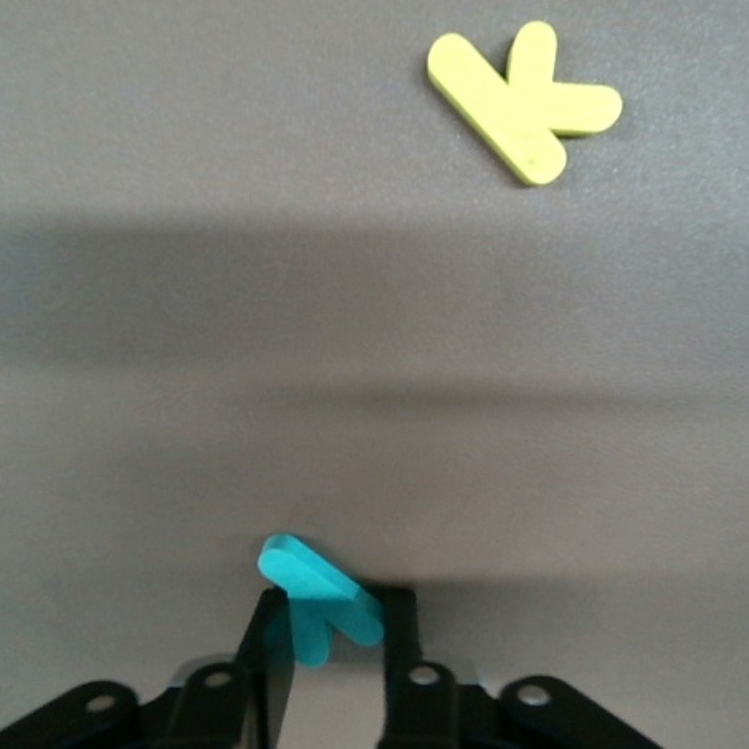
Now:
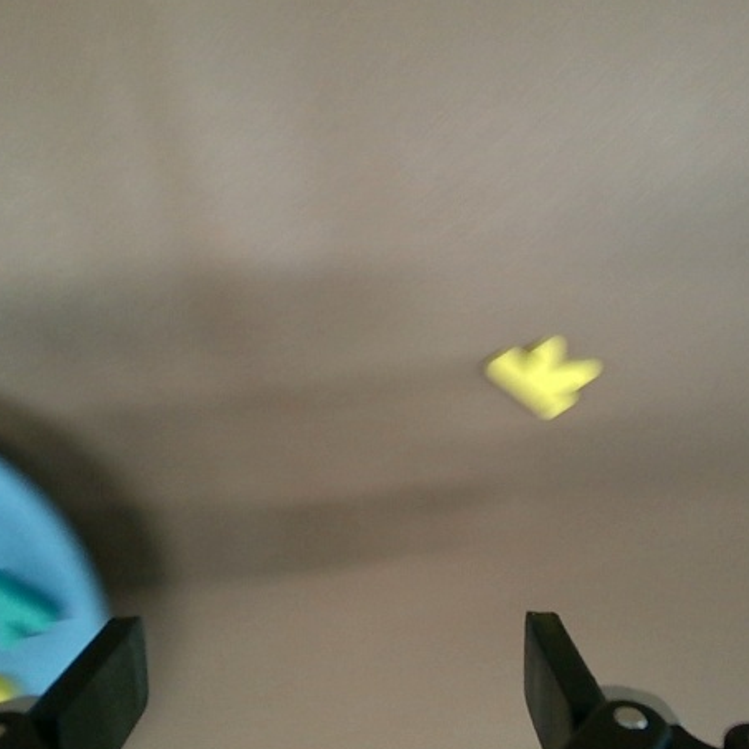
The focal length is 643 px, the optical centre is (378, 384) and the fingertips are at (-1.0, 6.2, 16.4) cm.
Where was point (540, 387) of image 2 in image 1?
[524, 112]
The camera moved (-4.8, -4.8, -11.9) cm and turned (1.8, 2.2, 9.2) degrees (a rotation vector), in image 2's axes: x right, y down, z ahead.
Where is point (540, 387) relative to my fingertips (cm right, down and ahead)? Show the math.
Same point in image 1: (524, 112)
Lens distortion: small
Without the rotation = (524, 112) rotated by (-1.8, -2.2, -9.2) degrees = (454, 120)
Parallax in y = 120 − 387 = -267 px
Pixels from centre = 120 − 384 = -264 px
Depth = (focal length × move down − pixels from centre × move ahead) / parallax = (643 × (-4.8) − (-264) × (-11.9)) / (-267) = (-3086.4 − 3141.6) / (-267) = -6228 / (-267) = 23.3 cm
Right of the camera = (x − centre x) × depth / focal length = (540 − 378) × 23.3 / 643 = 5.9 cm
Down from the camera = (y − centre y) × depth / focal length = (387 − 384) × 23.3 / 643 = 0.1 cm
Offset = (right, down, depth) − fingertips = (5.9, 0.1, 23.3) − (-1.0, 6.2, 16.4) = (6.9, -6.1, 6.9) cm
Would closing now pinch that exact spot? no
